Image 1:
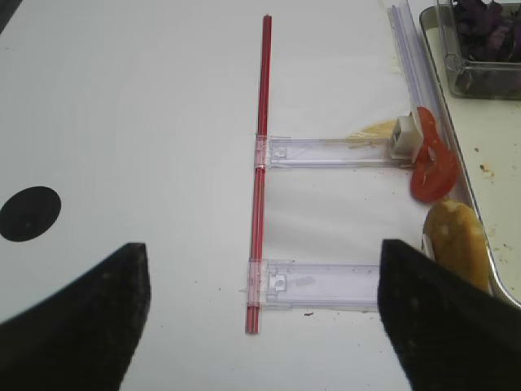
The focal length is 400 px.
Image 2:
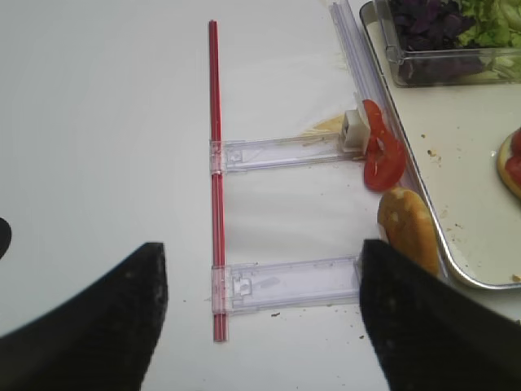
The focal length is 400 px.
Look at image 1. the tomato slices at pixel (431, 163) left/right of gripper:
right
